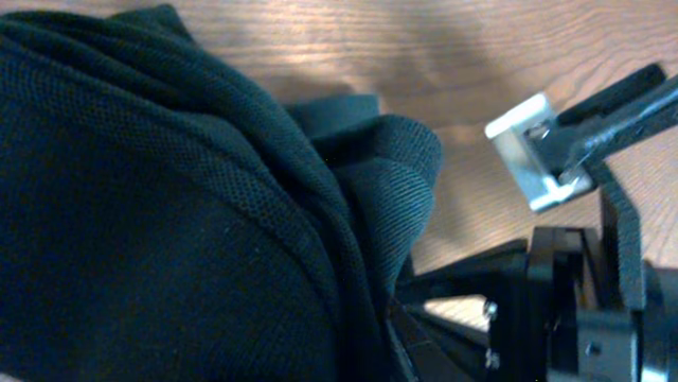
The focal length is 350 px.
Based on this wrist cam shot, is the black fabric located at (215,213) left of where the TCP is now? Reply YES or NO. YES
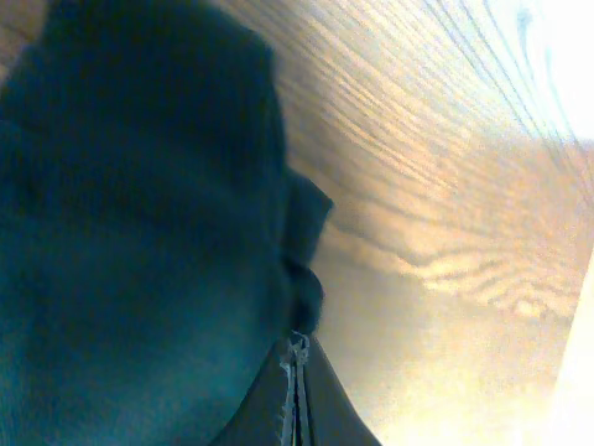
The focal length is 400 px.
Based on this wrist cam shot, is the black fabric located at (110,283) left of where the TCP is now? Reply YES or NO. YES
